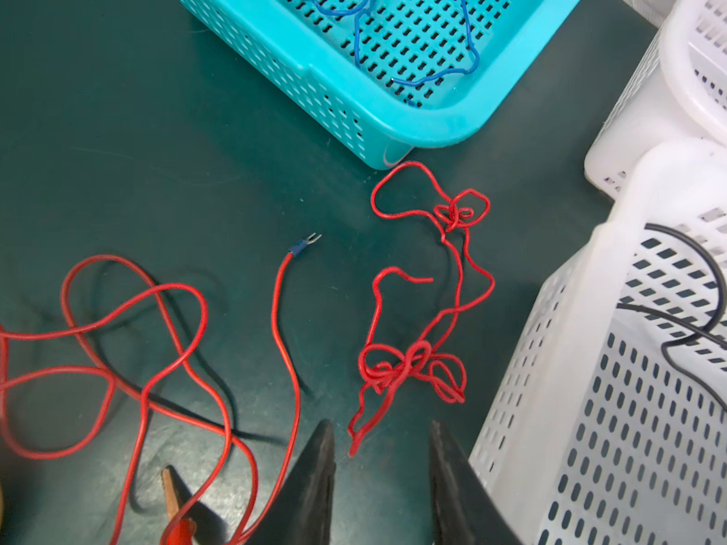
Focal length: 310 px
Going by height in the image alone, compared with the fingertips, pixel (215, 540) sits lower.
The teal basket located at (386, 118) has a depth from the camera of 11.5 centimetres.
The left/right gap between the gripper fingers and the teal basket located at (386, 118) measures 0.3 centimetres to the right.
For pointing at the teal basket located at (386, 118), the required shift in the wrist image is up.
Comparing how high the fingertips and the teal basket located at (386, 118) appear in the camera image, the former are lower.
